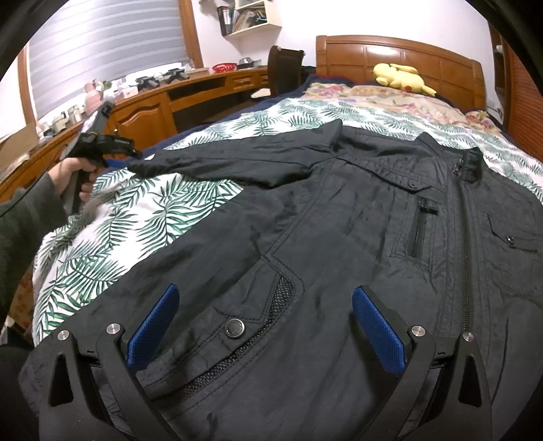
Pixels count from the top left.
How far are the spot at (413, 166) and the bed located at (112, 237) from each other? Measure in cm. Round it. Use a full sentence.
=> Measured point to point, the spot at (413, 166) and the bed located at (112, 237) are 46 cm apart.
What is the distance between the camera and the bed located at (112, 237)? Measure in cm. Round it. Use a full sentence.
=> Looking through the camera, the bed located at (112, 237) is about 23 cm away.
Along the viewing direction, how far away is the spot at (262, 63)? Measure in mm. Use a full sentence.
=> The spot at (262, 63) is at a depth of 1655 mm.
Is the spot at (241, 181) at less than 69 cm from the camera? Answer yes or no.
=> yes
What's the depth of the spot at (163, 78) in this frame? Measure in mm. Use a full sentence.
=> The spot at (163, 78) is at a depth of 1109 mm.
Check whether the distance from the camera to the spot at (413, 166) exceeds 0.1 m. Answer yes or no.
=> yes
